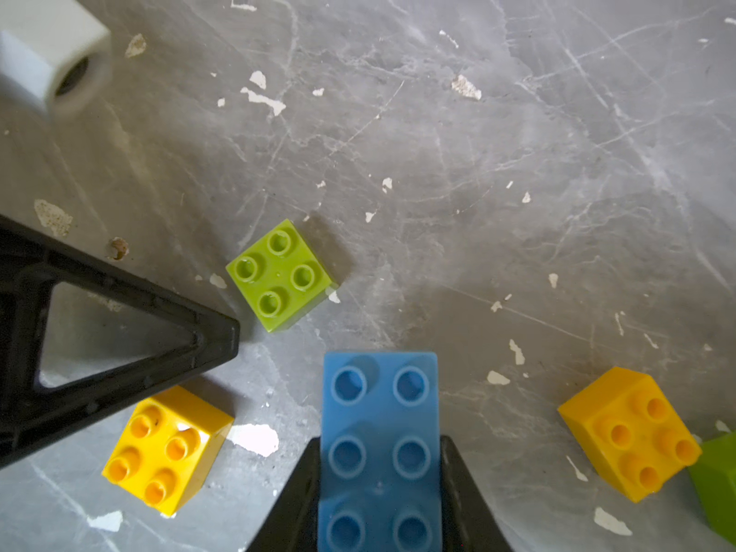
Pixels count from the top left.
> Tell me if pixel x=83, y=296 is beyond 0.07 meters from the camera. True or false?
true
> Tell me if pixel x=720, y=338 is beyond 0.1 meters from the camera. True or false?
true
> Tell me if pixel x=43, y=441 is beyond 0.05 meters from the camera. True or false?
true
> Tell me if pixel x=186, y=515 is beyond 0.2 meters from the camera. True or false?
false
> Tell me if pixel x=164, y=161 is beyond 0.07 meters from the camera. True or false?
true
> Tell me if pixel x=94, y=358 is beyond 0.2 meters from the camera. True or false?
false
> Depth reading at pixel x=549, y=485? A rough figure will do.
0.13 meters
